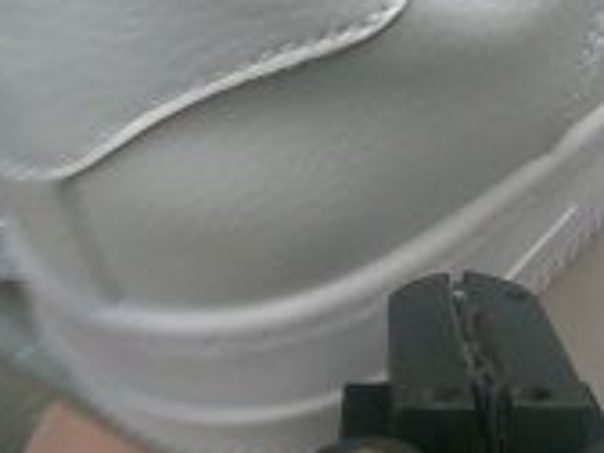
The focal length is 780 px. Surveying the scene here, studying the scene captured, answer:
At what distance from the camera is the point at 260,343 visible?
115mm

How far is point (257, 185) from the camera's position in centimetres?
11.5

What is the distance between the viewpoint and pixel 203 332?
126 millimetres

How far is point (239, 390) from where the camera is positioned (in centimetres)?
11.6

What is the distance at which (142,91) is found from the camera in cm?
10.8

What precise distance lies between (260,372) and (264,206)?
2.4 cm

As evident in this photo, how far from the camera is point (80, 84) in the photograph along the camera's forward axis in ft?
0.35

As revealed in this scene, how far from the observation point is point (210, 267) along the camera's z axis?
0.12 metres

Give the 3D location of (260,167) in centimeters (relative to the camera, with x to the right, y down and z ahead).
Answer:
(-0.5, -0.8, 11.4)

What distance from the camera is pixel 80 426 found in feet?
1.10

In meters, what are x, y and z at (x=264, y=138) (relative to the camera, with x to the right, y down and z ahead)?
(-0.005, -0.012, 0.110)

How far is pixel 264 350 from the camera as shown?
0.11 m

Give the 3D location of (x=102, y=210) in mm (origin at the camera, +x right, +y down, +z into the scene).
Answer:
(-28, -2, 116)
